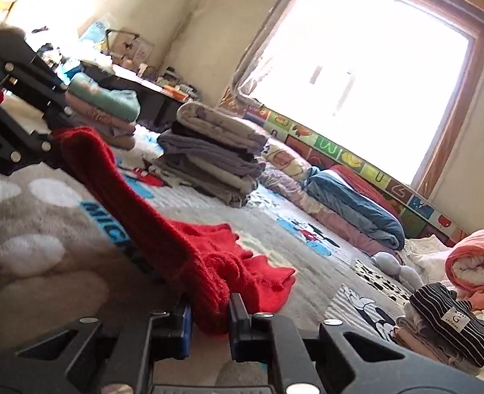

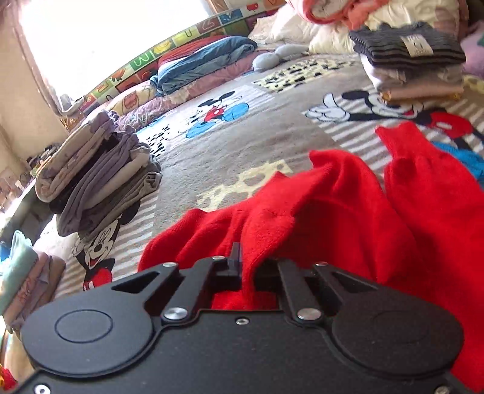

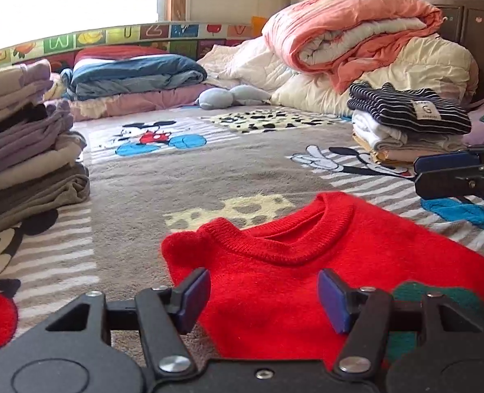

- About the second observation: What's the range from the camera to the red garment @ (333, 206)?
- 0.2m.
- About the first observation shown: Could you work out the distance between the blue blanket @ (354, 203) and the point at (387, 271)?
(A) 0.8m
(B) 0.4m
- (B)
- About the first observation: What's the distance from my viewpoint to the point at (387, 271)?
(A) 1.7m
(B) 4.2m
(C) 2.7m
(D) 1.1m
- (D)
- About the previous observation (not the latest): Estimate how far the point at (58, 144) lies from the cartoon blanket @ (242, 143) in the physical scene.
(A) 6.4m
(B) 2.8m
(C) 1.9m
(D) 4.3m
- (C)
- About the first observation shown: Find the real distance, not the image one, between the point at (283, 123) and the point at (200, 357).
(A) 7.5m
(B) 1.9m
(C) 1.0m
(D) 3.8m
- (B)
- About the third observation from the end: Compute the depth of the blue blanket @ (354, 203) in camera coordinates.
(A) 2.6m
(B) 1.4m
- (B)
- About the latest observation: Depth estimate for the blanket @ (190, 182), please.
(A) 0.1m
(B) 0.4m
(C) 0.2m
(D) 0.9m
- (B)
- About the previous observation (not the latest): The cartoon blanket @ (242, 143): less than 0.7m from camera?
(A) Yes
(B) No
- (A)
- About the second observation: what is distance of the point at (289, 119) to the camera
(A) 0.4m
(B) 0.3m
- (A)
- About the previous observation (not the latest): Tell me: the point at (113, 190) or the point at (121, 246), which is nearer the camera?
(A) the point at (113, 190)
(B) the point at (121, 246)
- (B)
